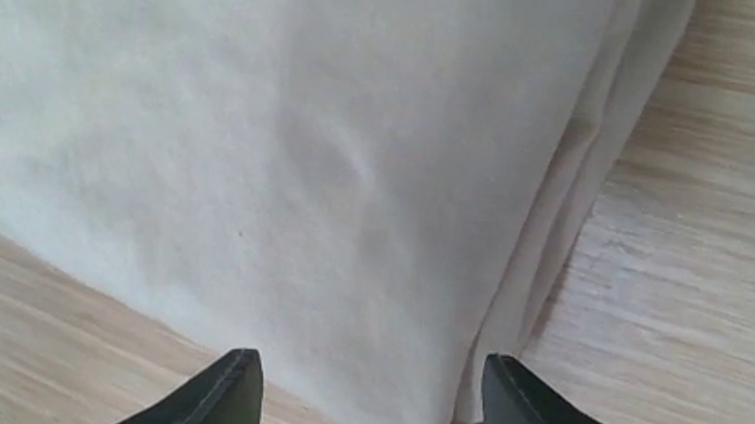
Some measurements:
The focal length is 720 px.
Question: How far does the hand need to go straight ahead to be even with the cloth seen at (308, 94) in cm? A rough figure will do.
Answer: 7 centimetres

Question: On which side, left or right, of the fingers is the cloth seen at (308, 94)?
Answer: left

